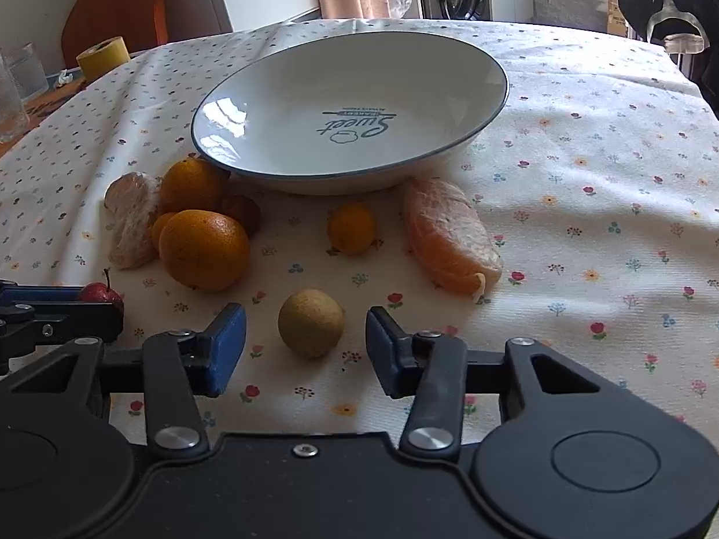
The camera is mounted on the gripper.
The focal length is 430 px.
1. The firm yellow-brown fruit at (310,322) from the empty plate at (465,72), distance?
0.217 m
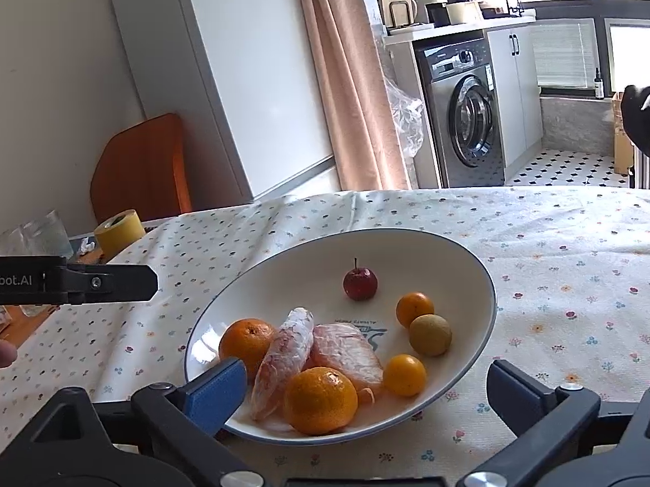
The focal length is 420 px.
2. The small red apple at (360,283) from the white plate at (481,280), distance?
0.099 m
